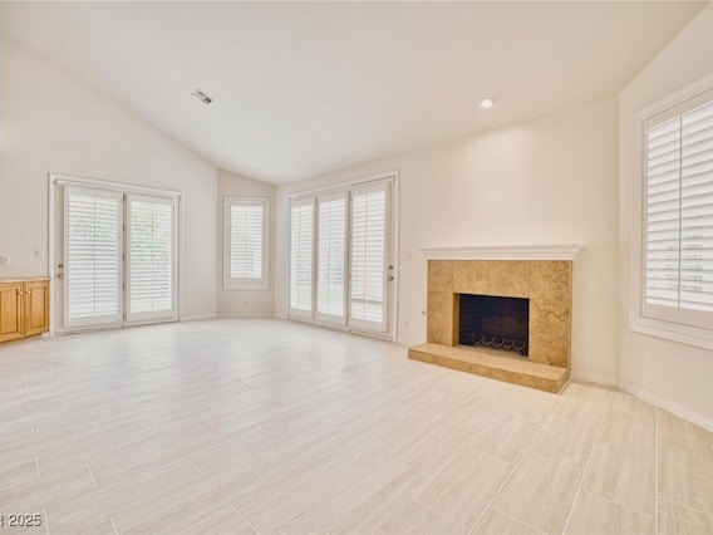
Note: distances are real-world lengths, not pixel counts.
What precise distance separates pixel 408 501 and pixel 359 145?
15.1 ft

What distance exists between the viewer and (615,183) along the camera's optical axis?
3381 mm

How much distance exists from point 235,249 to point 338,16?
5.37 metres

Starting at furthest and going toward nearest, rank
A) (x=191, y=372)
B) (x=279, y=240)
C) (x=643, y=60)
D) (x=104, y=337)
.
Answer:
(x=279, y=240), (x=104, y=337), (x=191, y=372), (x=643, y=60)

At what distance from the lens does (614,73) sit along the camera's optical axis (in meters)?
3.14

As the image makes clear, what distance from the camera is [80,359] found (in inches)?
170

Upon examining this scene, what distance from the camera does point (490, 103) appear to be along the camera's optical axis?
3.80 m

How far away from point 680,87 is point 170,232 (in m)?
7.40

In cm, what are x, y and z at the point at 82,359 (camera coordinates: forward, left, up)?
(432, 321, -108)

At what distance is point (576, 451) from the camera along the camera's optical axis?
221 cm

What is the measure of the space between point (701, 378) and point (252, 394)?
11.8ft

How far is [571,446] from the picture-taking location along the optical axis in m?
2.27

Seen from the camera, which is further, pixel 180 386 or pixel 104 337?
pixel 104 337

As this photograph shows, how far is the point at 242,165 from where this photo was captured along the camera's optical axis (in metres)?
6.94

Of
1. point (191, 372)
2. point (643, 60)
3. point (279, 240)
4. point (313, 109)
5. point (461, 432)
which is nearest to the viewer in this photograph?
point (461, 432)

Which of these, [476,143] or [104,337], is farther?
[104,337]

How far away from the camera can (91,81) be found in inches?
222

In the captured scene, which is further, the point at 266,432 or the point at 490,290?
the point at 490,290

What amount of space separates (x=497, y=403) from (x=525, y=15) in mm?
3165

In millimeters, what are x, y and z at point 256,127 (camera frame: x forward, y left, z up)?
(5451, 1498, 2117)

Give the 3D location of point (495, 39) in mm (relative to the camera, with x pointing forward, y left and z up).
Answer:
(3034, -1208, 1976)

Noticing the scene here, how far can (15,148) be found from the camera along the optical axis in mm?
5229

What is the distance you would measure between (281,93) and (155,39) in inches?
58.2
